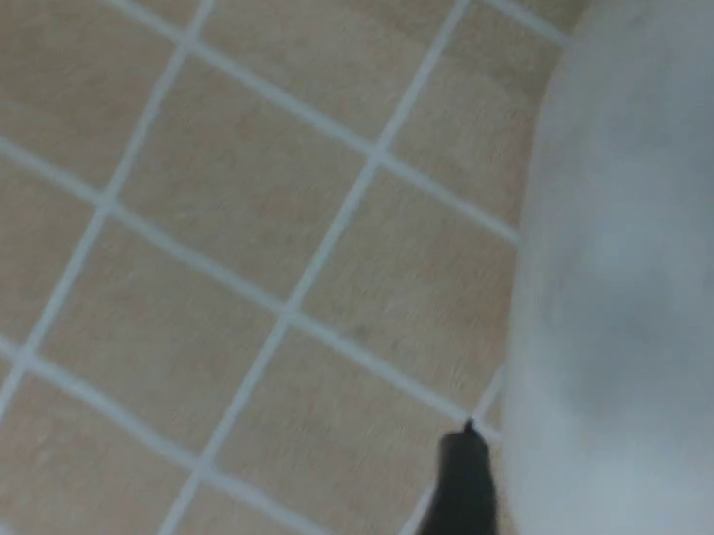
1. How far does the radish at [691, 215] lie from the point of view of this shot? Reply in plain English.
The camera is separated from the radish at [691, 215] by 14.8cm.
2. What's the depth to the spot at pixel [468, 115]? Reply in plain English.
In camera coordinates, the spot at pixel [468, 115] has a depth of 19.8cm.
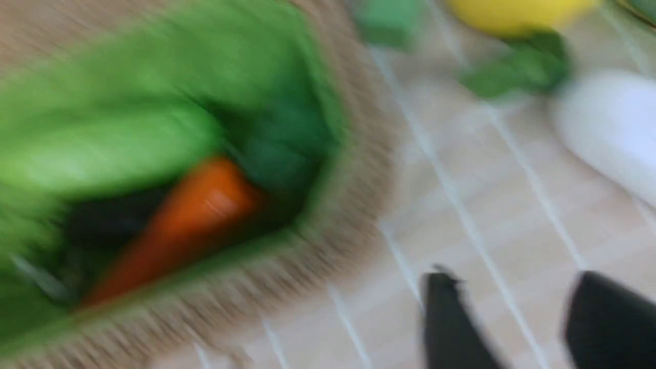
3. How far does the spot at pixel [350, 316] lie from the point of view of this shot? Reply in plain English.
The camera is separated from the spot at pixel [350, 316] by 30.4cm.
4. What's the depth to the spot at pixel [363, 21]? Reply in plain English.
In camera coordinates, the spot at pixel [363, 21] has a depth of 31.3cm.
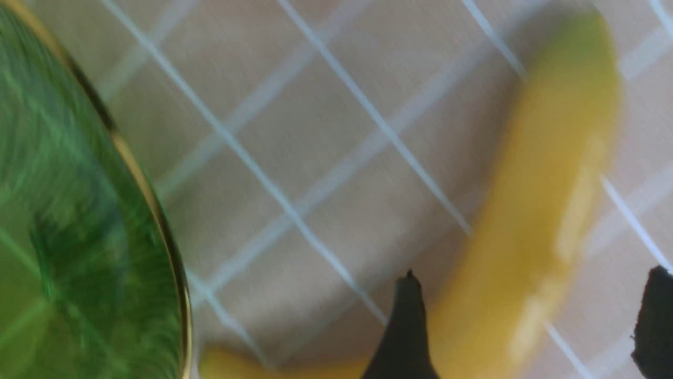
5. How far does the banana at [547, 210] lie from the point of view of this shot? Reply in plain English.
The camera is separated from the banana at [547, 210] by 16.2cm.
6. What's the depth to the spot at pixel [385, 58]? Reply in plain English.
In camera coordinates, the spot at pixel [385, 58] has a depth of 18.0cm.
